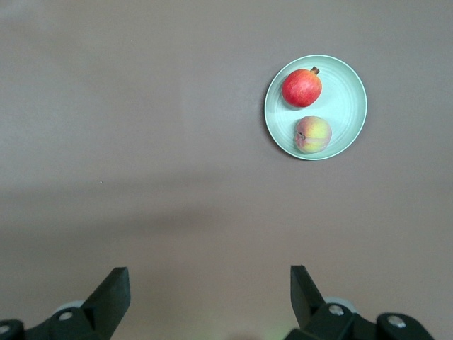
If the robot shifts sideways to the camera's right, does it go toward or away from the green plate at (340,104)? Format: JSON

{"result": "toward"}

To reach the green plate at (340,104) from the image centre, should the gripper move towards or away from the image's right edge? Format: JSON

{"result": "towards"}

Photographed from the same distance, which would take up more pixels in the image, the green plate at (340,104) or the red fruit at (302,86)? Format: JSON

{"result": "the green plate"}

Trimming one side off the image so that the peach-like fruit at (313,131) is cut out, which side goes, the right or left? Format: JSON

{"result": "right"}

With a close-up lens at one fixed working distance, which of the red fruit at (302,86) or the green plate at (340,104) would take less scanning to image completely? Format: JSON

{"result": "the red fruit"}

